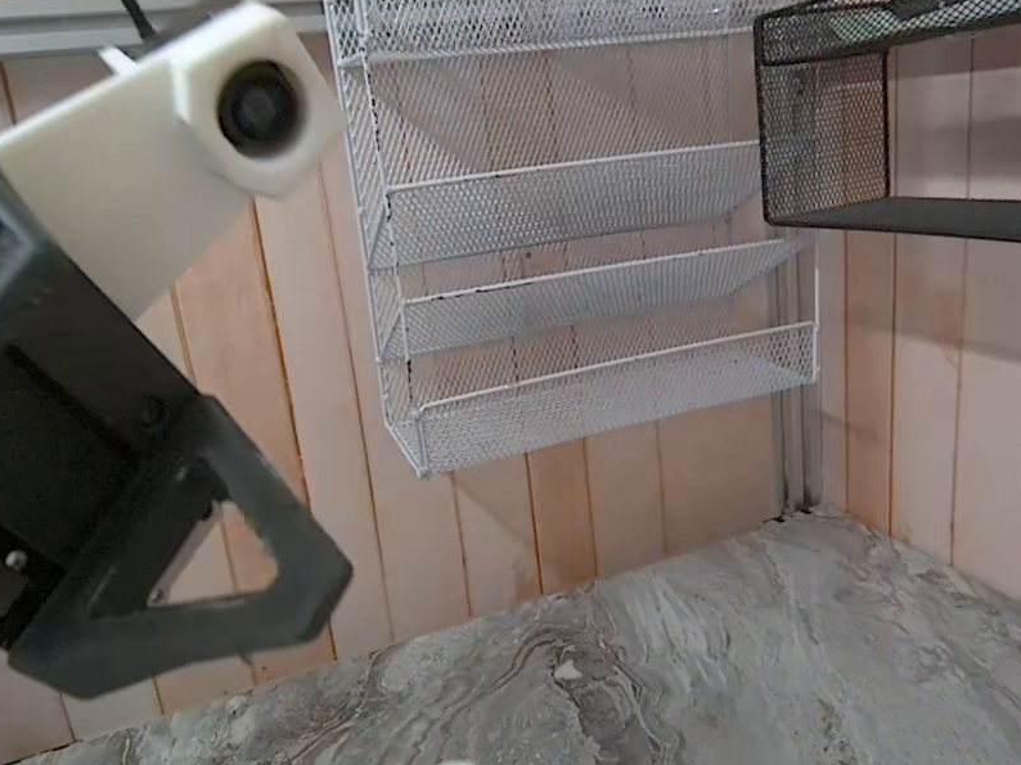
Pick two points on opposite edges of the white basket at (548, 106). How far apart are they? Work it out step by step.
Real span ≈ 29.1 cm
Opposite edges: (357, 217), (756, 185)
Span in the image = √((756 - 357)² + (217 - 185)²) = 400 px
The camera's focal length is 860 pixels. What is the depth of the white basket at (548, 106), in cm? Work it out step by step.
Distance = focal length × real span / span in the image = 860 × 29.1 / 400 = 62.6 cm
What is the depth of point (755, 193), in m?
0.64
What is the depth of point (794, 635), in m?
0.60
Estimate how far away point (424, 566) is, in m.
0.73
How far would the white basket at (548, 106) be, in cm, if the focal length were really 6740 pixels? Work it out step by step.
Distance = focal length × real span / span in the image = 6740 × 29.1 / 400 = 490.3 cm
